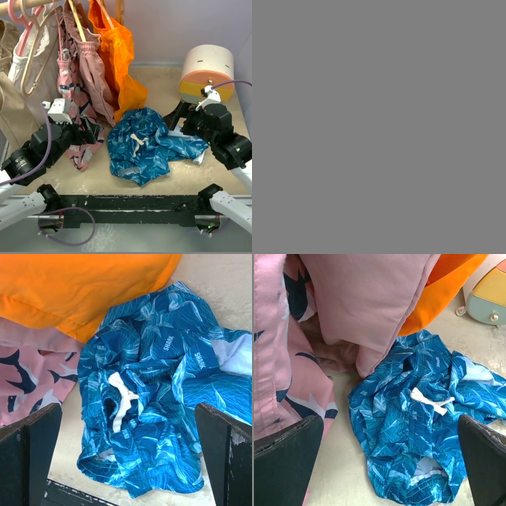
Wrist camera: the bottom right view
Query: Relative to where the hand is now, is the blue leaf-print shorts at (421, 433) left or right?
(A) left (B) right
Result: B
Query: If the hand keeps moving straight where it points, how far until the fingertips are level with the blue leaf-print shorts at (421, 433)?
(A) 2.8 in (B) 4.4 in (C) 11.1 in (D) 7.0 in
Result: B
